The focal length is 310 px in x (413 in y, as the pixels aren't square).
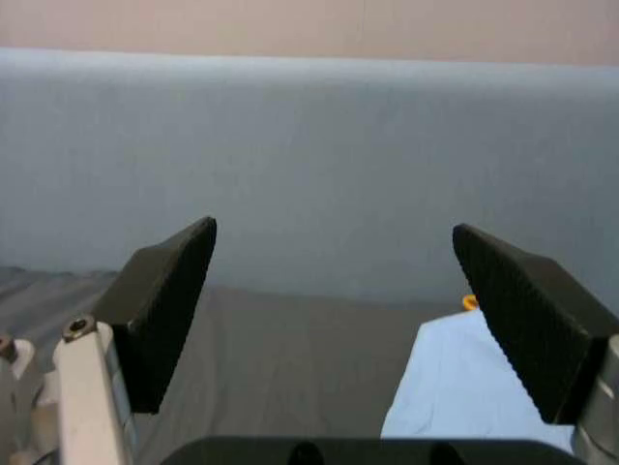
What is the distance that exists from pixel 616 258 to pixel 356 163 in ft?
1.828

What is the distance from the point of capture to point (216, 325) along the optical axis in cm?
53.8

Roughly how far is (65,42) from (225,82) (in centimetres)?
43.3

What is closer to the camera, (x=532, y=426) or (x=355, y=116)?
(x=532, y=426)

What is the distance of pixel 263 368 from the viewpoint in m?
0.461

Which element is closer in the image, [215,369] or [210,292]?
[215,369]

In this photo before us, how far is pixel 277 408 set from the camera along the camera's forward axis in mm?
407

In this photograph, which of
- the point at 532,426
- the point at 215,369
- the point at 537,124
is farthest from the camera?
the point at 537,124

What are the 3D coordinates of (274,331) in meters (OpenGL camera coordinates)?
(-0.054, -0.122, -0.527)

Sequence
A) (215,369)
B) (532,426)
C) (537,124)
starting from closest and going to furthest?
(532,426)
(215,369)
(537,124)

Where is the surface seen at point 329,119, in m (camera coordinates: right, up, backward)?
(0.045, 0.168, -0.616)

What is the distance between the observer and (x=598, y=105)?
57.4 centimetres

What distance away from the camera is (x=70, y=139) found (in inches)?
26.11

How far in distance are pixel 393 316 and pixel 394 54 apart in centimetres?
43.4

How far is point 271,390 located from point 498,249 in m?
0.378

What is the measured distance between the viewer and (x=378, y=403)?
41.5cm

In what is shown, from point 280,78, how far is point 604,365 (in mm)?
597

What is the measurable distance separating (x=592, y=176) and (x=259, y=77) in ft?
2.171

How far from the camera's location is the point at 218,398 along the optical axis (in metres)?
0.419

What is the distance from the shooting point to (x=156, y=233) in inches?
28.10

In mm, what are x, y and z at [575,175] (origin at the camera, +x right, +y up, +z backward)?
(525, 85, -607)

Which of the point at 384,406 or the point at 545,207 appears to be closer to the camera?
the point at 384,406

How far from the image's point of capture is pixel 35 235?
73.7 cm
